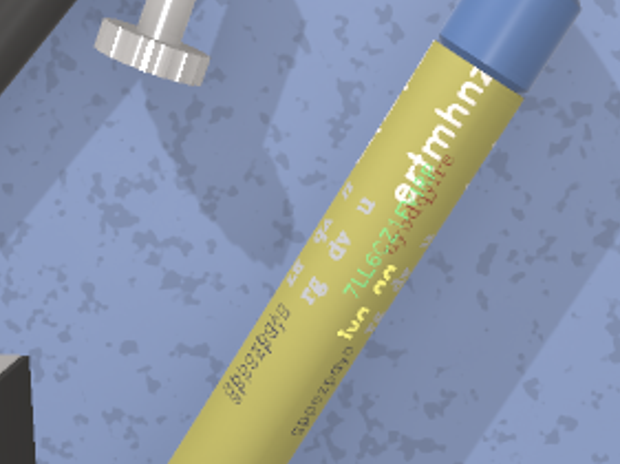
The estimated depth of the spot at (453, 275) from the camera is 16.8 cm.
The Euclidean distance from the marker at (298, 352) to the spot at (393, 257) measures 1.8 cm.
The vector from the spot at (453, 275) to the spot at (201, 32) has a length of 4.8 cm.
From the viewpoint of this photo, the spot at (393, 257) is 15.5 cm away.
